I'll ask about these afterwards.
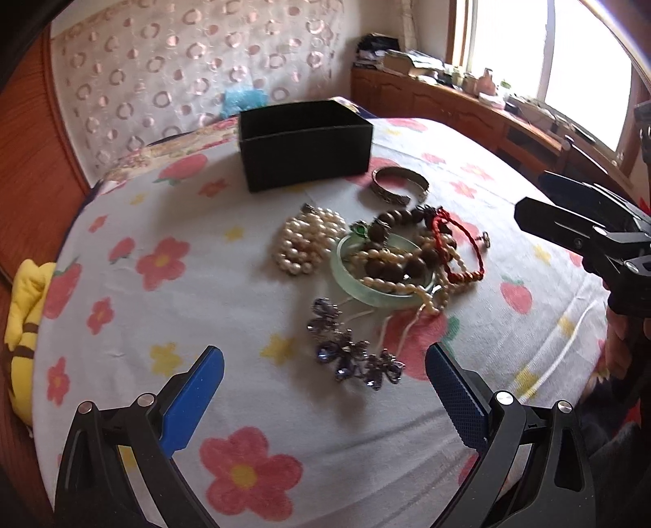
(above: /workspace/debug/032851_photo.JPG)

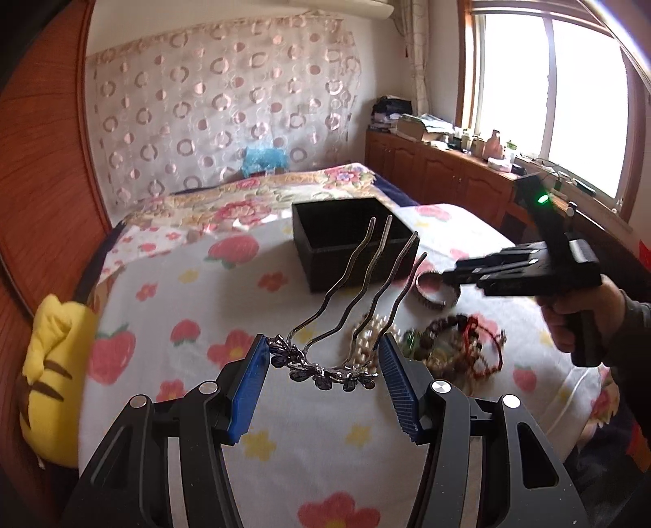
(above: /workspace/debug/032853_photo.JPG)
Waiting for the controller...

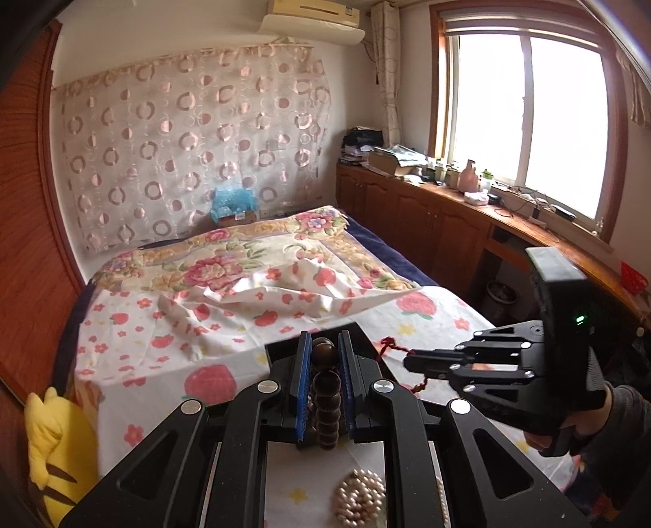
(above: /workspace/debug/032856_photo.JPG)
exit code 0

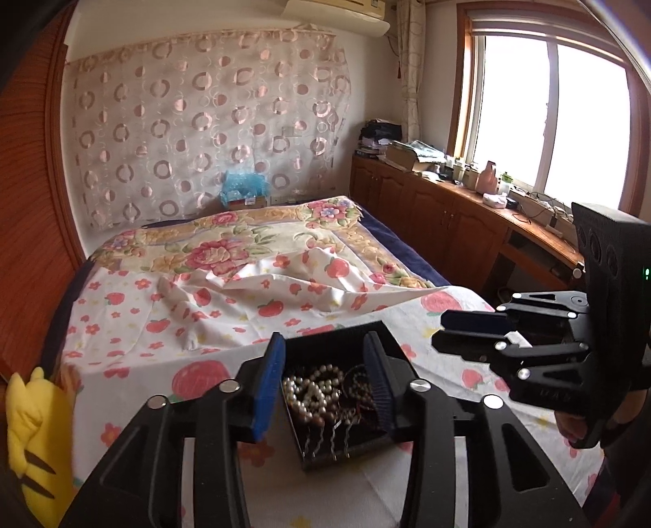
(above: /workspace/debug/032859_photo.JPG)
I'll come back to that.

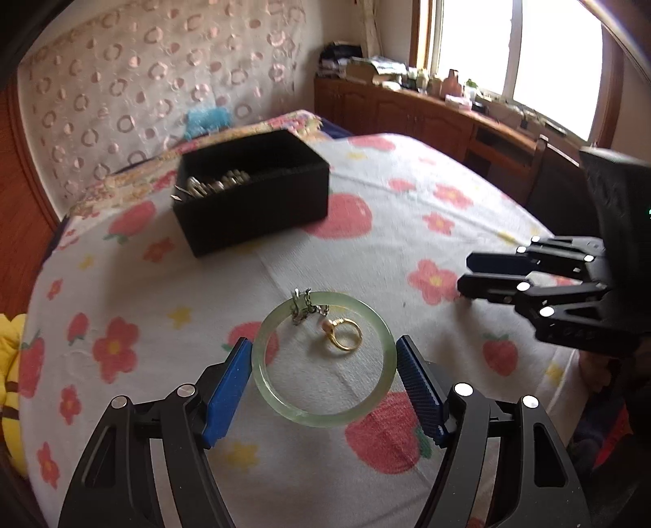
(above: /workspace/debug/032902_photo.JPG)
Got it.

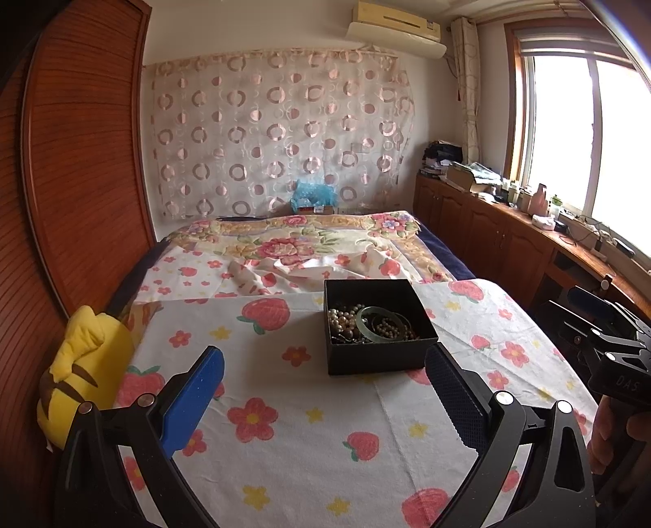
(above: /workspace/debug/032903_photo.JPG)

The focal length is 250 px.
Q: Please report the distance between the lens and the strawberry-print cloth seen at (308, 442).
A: The strawberry-print cloth seen at (308, 442) sits about 21.0 cm away.
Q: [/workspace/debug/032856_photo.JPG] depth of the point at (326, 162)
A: Estimated at 209.6 cm.
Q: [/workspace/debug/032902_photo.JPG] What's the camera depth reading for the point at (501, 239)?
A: I'd estimate 22.4 cm.
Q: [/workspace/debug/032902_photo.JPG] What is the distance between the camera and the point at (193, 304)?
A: 16.7 cm from the camera.
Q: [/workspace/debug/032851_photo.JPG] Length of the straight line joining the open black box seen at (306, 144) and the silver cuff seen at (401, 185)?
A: Estimated: 10.5 cm.
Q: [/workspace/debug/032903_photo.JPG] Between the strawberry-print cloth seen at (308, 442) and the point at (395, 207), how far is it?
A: Roughly 230.2 cm in a straight line.
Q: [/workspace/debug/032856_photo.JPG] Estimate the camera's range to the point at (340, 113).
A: That's 189.2 cm.
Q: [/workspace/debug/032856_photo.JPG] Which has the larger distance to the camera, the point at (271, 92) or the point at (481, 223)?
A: The point at (271, 92) is deeper.
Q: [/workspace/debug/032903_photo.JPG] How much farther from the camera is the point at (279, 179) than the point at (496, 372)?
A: The point at (279, 179) is 168.4 cm farther back.
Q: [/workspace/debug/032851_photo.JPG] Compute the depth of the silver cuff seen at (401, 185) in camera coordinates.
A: Approximately 23.8 cm.
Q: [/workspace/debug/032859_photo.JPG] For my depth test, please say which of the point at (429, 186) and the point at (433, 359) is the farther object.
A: I think the point at (429, 186).
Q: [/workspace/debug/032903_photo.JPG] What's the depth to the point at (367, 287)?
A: Depth: 36.3 cm.
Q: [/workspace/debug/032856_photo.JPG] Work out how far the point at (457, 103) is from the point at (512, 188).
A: I get 81.9 cm.
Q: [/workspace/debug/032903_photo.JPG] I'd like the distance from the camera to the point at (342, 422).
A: 23.1 cm or so.
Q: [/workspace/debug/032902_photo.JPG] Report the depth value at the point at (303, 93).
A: Maybe 176.1 cm.
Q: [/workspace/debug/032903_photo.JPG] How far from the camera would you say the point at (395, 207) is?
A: Estimated at 224.6 cm.
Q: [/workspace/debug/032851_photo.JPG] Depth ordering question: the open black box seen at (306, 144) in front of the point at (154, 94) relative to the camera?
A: Yep.
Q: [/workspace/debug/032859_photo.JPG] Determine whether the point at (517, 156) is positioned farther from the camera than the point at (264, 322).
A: Yep.
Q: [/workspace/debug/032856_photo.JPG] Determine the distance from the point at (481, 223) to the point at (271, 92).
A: That's roughly 175.2 cm.
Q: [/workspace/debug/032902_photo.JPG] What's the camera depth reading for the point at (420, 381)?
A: Looks like 8.2 cm.
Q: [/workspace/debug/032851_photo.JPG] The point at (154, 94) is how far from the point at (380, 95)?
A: approx 175.8 cm
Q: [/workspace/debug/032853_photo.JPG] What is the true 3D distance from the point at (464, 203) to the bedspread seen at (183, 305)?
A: About 160.2 cm apart.
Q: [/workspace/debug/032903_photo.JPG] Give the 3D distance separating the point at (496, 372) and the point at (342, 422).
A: Looks like 22.8 cm.
